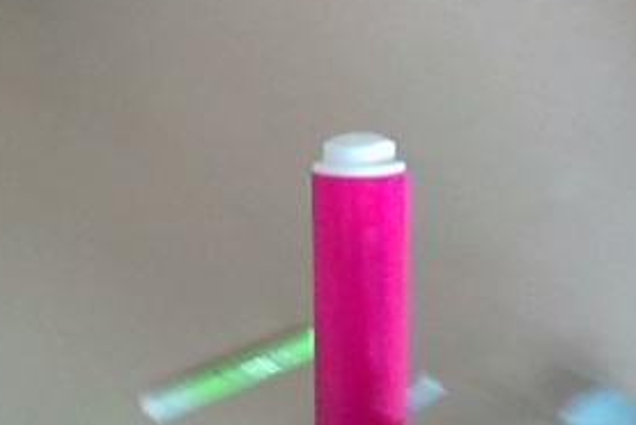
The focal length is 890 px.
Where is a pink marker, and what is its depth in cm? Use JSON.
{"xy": [357, 173], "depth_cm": 13.3}
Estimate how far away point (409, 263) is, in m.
0.651
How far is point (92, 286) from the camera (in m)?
0.511
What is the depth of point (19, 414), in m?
0.572
